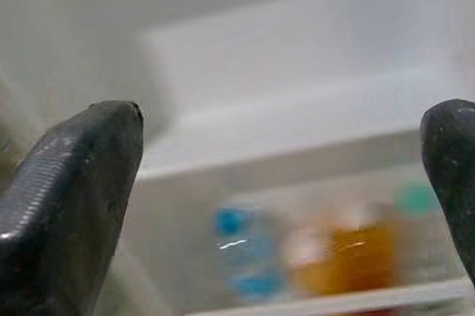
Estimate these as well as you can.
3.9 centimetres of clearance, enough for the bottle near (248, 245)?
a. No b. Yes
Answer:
a. No
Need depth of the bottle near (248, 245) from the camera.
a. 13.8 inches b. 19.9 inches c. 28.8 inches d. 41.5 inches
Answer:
b. 19.9 inches
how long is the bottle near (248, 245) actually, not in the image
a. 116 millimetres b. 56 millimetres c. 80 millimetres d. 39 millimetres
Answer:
a. 116 millimetres
